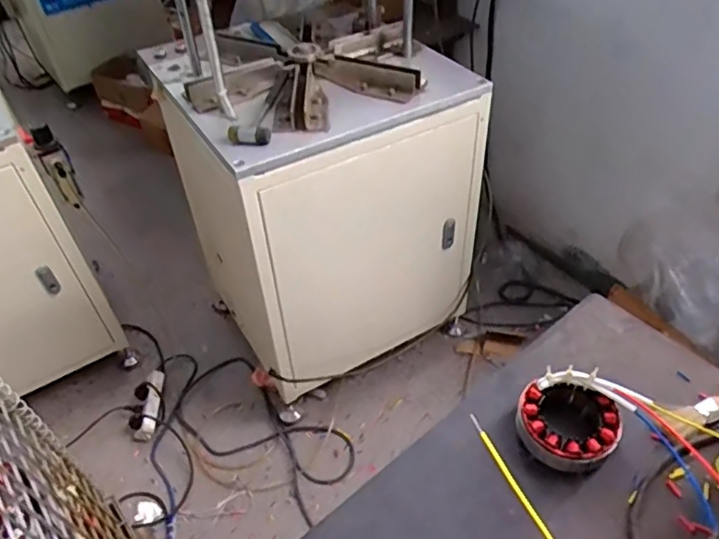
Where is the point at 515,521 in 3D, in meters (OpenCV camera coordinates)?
(0.133, 0.214, 0.498)

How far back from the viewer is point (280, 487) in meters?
1.356

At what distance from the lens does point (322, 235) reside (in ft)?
3.805

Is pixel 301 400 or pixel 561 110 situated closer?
pixel 301 400

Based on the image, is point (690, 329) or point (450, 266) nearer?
point (690, 329)

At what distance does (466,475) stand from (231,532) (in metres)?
0.963

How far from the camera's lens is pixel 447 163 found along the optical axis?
1.210m

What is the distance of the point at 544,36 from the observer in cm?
161.8

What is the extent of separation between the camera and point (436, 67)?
3.639 ft

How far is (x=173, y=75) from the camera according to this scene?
1205mm

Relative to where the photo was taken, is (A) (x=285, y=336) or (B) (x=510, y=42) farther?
(B) (x=510, y=42)

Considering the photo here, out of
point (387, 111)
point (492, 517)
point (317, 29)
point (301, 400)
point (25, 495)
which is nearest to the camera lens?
point (492, 517)

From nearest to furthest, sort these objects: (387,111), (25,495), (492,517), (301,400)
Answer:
(492,517)
(25,495)
(387,111)
(301,400)

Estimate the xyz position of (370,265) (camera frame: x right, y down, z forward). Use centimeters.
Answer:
(2.5, -0.9, 128.6)

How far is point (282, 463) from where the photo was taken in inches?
55.20

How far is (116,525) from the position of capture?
1145mm

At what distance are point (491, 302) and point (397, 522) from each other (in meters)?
1.271

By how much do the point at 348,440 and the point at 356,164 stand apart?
0.702 m

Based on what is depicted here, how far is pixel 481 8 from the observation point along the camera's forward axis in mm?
1565

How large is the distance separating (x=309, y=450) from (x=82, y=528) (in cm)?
57.8

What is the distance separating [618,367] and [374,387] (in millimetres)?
958

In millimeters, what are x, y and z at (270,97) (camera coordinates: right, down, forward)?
(-168, -324, 1101)

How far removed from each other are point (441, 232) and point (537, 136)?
0.675 metres
